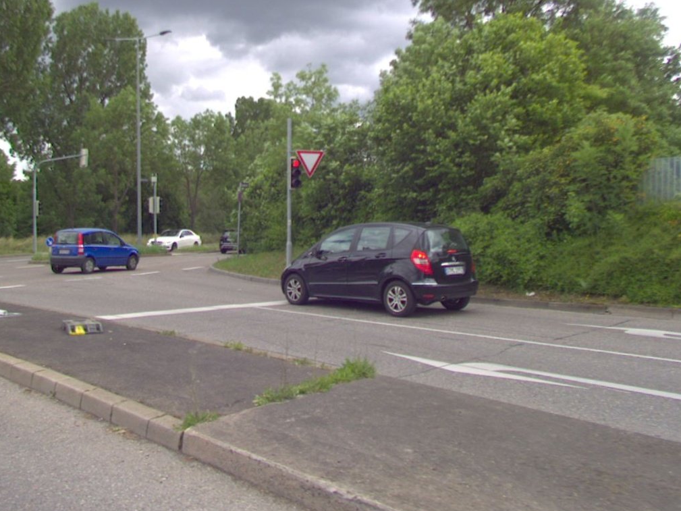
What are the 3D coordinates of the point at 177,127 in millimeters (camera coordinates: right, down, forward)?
(-14635, -11123, 58731)

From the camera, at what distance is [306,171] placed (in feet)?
70.1

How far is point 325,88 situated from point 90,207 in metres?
43.8

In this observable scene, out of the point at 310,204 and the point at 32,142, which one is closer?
the point at 310,204

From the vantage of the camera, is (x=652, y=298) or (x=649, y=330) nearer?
(x=649, y=330)

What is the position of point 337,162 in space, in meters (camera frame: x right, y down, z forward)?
(-0.11, -2.79, 20.78)

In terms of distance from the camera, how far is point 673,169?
15.4m

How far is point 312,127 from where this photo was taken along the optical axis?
22.0 meters

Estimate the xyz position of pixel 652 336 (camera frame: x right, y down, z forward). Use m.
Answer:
(3.84, 0.96, 9.09)

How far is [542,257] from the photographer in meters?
13.6

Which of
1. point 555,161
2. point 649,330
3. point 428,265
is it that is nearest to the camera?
point 649,330

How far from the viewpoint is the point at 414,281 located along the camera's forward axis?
11.2m

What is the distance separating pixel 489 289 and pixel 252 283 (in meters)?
7.05

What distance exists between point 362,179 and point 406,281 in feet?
29.5

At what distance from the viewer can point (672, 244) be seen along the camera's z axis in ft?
39.9

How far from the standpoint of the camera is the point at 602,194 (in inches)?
519

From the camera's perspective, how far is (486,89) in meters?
16.6

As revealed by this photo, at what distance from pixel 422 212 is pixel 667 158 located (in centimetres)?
646

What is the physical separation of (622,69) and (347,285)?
13767mm

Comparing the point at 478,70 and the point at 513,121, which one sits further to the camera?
the point at 478,70

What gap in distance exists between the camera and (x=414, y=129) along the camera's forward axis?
18.5m

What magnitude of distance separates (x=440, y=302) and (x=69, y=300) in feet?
24.2

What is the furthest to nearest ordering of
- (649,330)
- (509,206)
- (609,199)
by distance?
1. (509,206)
2. (609,199)
3. (649,330)
